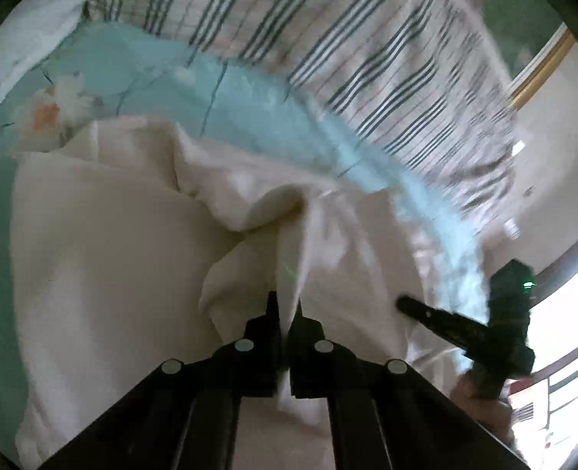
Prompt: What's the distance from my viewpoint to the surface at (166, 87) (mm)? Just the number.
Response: 191

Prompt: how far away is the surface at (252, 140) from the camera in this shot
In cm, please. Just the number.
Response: 23.9

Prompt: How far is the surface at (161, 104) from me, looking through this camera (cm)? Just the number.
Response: 18.5

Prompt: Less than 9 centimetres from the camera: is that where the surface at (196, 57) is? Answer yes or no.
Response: no

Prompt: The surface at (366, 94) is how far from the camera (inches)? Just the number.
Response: 12.7

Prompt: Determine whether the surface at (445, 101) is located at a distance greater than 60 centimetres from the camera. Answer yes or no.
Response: no

